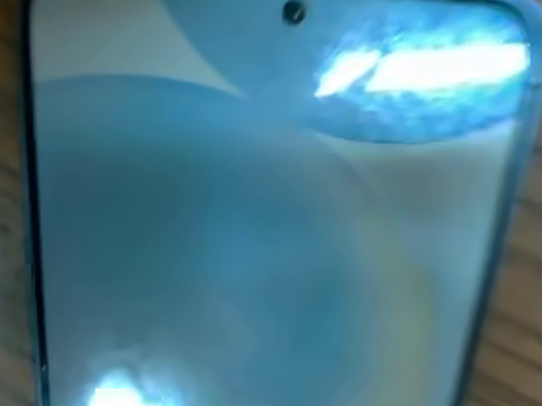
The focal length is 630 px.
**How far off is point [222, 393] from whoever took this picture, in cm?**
Point [222, 393] sits about 11.5 cm away.

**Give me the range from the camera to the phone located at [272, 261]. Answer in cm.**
Roughly 10.8 cm from the viewpoint.

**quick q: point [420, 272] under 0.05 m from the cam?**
no

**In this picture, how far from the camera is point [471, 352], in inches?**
Approximately 4.8 in.

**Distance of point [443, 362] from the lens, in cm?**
It's about 11.9 cm away.

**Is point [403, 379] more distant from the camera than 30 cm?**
no

